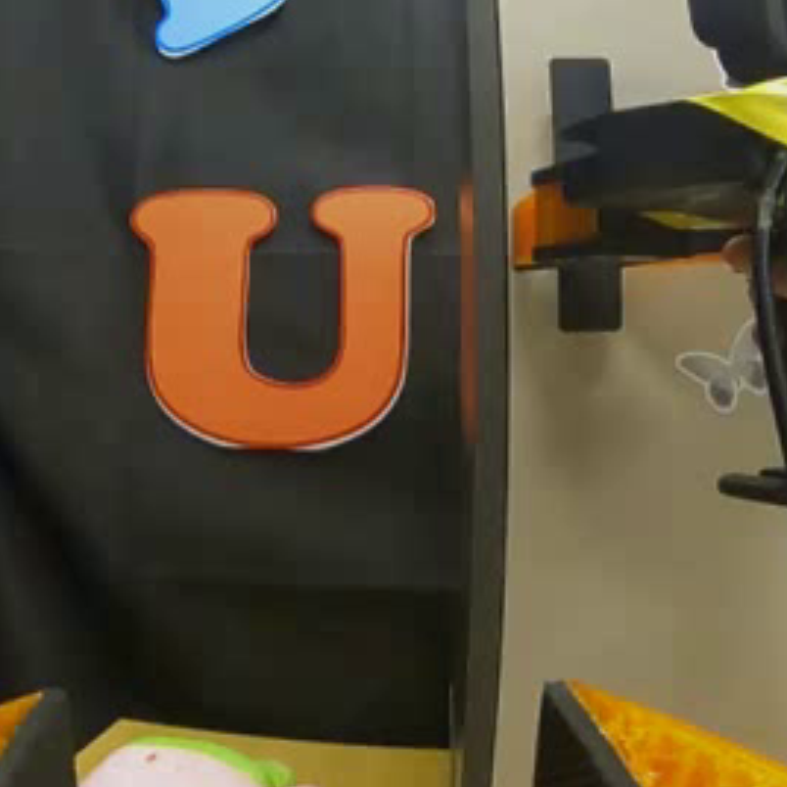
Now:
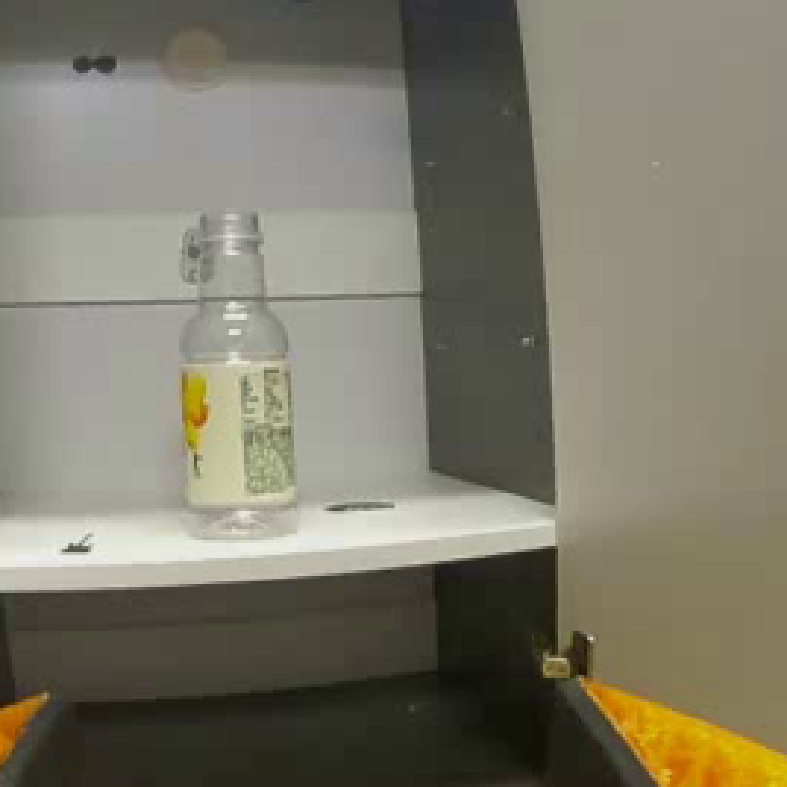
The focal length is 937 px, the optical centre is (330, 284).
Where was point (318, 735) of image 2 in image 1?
hidden
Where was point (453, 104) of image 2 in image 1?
out of view
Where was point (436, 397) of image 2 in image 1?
out of view
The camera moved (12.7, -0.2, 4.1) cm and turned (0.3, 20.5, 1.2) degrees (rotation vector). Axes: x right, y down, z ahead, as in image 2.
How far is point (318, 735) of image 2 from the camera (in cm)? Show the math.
Same point in image 1: hidden, so can't triangulate
Estimated depth ≈ 57.3 cm
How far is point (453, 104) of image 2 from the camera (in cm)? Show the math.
Same point in image 1: out of view, so can't triangulate
Estimated depth ≈ 64.5 cm
